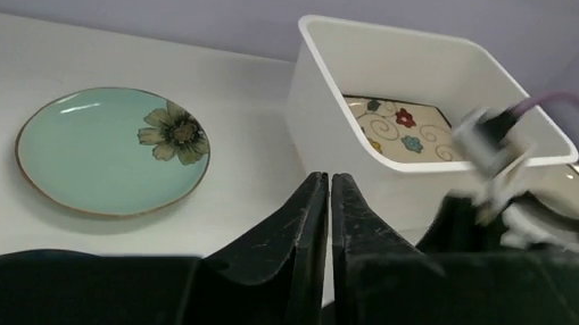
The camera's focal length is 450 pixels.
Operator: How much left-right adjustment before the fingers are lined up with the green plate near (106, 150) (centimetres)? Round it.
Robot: Looks like 27 centimetres left.
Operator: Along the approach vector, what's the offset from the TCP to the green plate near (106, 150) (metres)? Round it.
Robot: 0.22 metres forward.
